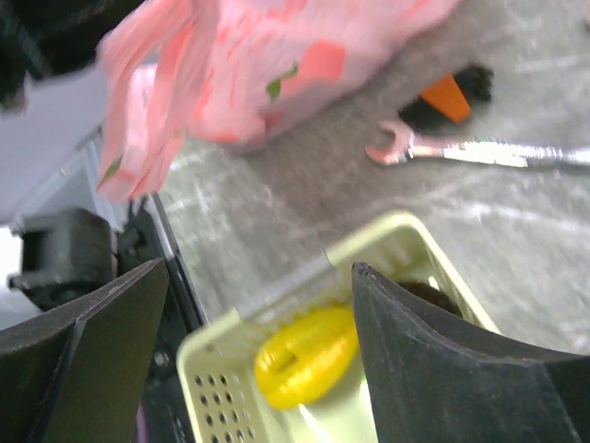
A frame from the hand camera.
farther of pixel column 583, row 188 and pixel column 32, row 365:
pixel column 583, row 188
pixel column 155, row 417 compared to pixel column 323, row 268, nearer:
pixel column 323, row 268
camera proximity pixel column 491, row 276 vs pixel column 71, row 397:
pixel column 71, row 397
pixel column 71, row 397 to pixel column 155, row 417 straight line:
36 cm
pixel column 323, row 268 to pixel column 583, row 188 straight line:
20 cm
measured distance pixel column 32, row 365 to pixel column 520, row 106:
38 cm
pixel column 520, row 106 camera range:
34 cm
